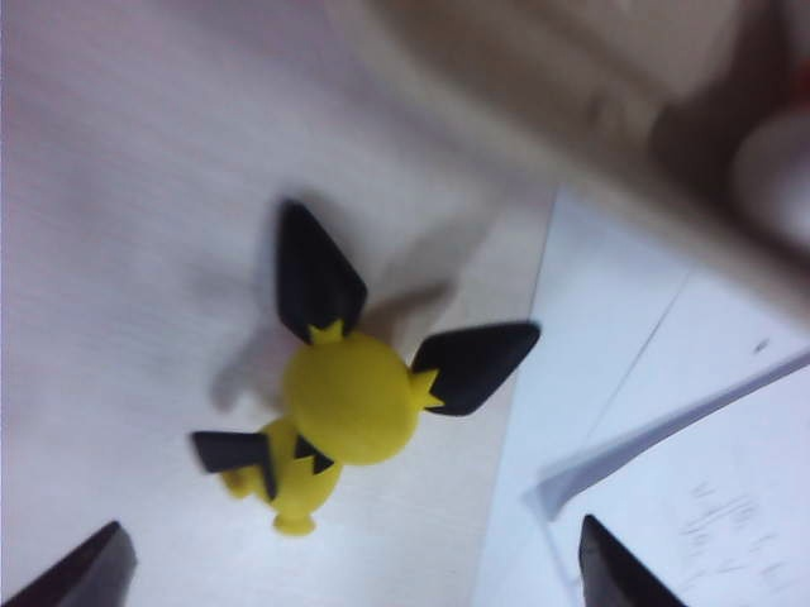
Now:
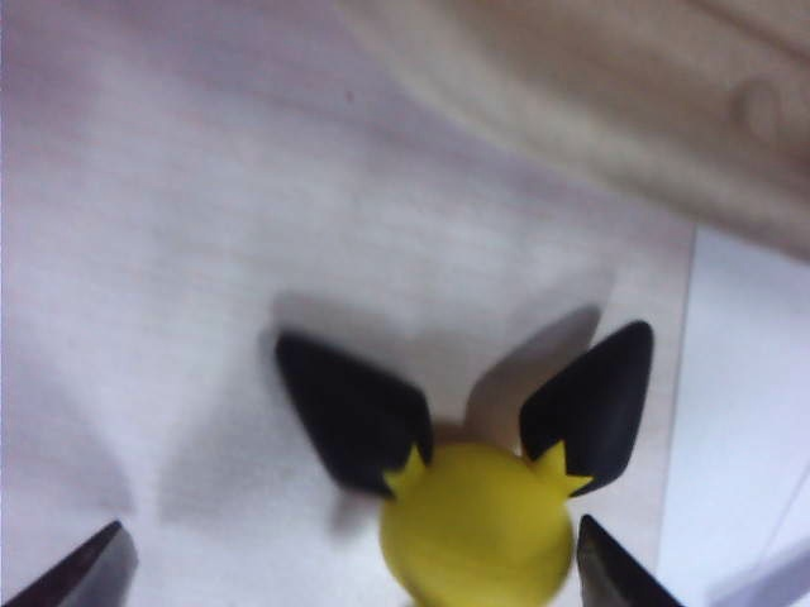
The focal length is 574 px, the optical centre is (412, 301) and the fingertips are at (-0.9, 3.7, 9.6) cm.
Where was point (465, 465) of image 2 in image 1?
[366, 351]
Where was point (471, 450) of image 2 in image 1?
[375, 344]
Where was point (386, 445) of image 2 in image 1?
[325, 310]
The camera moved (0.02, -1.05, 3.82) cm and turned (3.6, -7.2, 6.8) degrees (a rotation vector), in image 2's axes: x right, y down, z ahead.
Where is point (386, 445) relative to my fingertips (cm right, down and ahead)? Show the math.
In image 1: (325, 310)
Lens distortion: small
Corrected for the turn = (325, 310) rotated by (-3.6, 7.2, -6.8) degrees = (401, 352)
Shift in y = 352 - 445 = -93 px
Pixels from centre = 352 - 301 = 51 px
Depth = (focal length * move down - pixels from centre * move ahead) / shift = (574 * (-1.05) - 51 * 3.82) / (-93) = (-602.7 - 194.82) / (-93) = -797.52 / (-93) = 8.6 cm
Right of the camera = (x - centre x) * depth / focal length = (386 - 412) * 8.6 / 574 = -0.4 cm
Down from the camera = (y - centre y) * depth / focal length = (445 - 301) * 8.6 / 574 = 2.2 cm
Offset = (right, down, depth) - fingertips = (-0.4, 2.2, 8.6) - (-0.9, 3.7, 9.6) = (0.5, -1.5, -1.0) cm
Between the fingers? no
